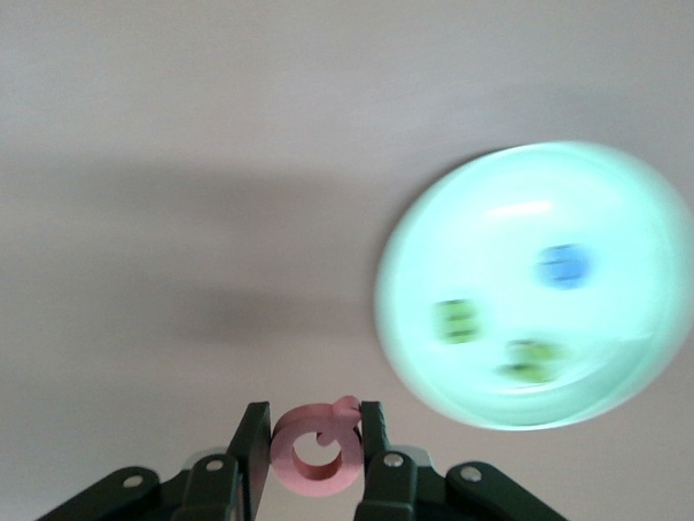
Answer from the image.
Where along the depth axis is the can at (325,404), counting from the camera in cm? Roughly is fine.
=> This photo doesn't show any can.
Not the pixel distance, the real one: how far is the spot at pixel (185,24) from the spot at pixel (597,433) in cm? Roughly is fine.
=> 42 cm
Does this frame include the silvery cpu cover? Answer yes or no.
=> no
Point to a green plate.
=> (542,285)
